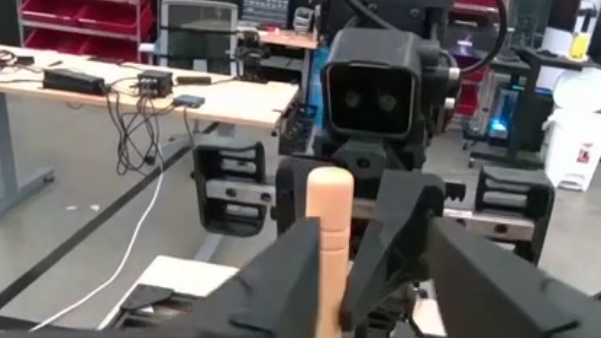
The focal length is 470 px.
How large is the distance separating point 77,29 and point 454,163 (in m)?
3.836

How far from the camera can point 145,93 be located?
81.53 inches

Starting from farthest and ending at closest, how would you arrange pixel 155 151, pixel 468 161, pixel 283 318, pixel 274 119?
1. pixel 468 161
2. pixel 155 151
3. pixel 274 119
4. pixel 283 318

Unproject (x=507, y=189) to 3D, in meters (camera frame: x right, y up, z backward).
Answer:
(0.103, -0.010, -0.226)

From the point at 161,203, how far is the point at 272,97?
1.036 m

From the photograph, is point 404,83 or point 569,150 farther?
point 569,150

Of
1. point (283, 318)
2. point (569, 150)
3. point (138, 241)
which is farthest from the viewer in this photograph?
point (569, 150)

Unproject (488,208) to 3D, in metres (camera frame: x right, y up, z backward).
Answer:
(0.097, -0.020, -0.235)

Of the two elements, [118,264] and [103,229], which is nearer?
[118,264]

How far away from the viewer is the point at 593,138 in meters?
3.404

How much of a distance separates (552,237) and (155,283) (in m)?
2.836

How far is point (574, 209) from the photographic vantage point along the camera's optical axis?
10.987ft

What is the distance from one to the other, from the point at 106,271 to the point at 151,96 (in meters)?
0.844

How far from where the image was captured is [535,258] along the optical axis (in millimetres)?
222

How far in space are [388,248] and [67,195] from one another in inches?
118.68

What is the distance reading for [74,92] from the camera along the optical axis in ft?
6.704

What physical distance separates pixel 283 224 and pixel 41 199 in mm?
2953

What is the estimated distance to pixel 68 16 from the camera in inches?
188.48

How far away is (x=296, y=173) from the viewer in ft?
0.750

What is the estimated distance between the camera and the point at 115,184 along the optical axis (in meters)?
3.027

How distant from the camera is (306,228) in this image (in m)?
0.100

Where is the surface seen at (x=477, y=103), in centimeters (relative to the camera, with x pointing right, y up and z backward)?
(171.7, 63.3, -442.1)

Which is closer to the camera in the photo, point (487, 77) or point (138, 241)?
point (138, 241)
